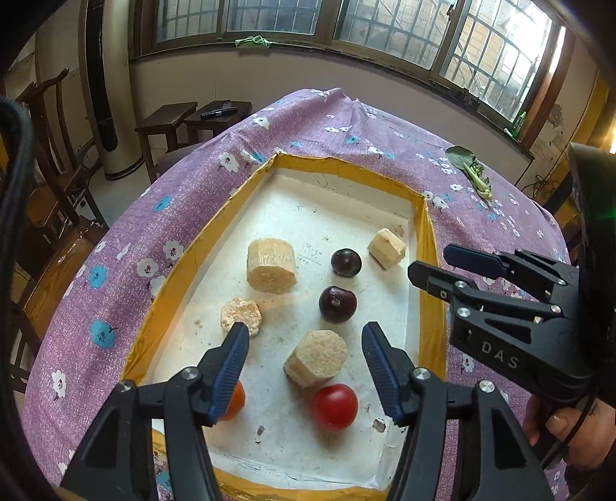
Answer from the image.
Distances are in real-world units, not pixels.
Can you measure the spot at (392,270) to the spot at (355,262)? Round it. approximately 5 cm
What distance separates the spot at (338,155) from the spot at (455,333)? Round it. approximately 31 cm
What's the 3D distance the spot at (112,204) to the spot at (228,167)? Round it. approximately 153 cm
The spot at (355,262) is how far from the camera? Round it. approximately 20 cm
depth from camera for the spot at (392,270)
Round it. approximately 23 cm
